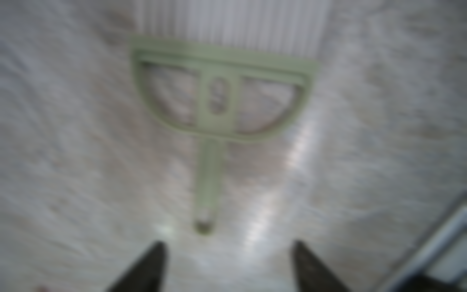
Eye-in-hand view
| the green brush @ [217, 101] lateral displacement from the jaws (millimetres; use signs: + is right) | -4 |
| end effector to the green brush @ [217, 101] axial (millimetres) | 51 |
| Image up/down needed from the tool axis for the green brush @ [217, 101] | up |
